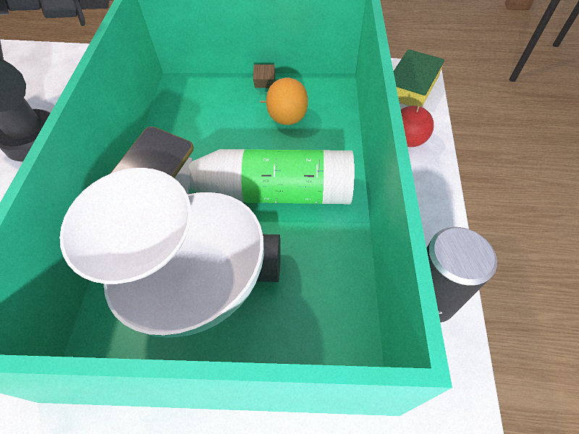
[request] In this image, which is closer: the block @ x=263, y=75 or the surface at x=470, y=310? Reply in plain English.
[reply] The surface at x=470, y=310, I think.
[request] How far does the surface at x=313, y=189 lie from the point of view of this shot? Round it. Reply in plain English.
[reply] Roughly 51 centimeters.
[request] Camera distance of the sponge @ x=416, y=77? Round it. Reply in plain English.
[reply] The sponge @ x=416, y=77 sits about 67 centimeters away.
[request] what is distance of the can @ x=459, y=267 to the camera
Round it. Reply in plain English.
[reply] I'd say 37 centimeters.
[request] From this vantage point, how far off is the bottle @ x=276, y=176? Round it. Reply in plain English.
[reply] About 51 centimeters.
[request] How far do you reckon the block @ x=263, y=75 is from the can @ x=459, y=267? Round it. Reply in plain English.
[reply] Looks like 49 centimeters.
